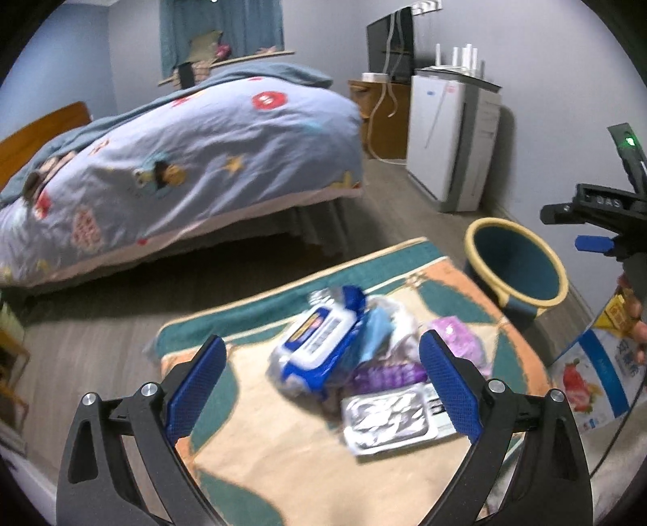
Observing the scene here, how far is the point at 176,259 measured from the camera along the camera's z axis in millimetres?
814

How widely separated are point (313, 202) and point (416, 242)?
0.744ft

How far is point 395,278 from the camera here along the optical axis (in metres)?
0.400

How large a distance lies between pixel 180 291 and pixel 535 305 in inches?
35.55

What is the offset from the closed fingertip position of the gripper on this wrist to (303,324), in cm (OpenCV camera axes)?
(-2.5, 3.5, 17.0)

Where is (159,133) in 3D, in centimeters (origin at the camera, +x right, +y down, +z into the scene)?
(-39.7, -32.4, 43.8)

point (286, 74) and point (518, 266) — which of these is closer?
point (518, 266)

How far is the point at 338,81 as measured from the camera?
91.65 inches

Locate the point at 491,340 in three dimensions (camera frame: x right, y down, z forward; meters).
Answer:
(0.251, 0.110, 0.300)

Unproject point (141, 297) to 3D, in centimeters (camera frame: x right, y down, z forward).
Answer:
(-62.9, 10.3, 68.4)

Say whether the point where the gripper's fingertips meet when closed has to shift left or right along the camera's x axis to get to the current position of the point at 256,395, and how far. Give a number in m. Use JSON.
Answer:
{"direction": "left", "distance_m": 0.084}

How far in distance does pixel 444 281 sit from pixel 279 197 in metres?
0.358

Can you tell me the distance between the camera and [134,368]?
19.71 inches

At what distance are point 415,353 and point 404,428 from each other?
0.099m

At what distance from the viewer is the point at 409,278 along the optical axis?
15.75 inches

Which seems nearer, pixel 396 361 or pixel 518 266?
pixel 396 361

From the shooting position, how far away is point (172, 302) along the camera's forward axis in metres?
0.673

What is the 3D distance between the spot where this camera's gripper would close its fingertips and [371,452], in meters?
0.177

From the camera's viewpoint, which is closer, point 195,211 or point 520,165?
point 195,211

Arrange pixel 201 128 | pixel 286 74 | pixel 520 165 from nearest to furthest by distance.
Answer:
pixel 201 128, pixel 286 74, pixel 520 165

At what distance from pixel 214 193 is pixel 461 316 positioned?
0.534m

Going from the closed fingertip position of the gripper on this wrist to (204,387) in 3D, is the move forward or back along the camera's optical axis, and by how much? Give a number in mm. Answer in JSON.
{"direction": "back", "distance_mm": 49}

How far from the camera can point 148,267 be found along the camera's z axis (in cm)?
78.8

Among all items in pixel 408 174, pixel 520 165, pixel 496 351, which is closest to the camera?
pixel 496 351

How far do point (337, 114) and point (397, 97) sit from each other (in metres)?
1.008

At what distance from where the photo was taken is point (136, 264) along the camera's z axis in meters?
0.609

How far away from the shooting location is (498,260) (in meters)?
0.519
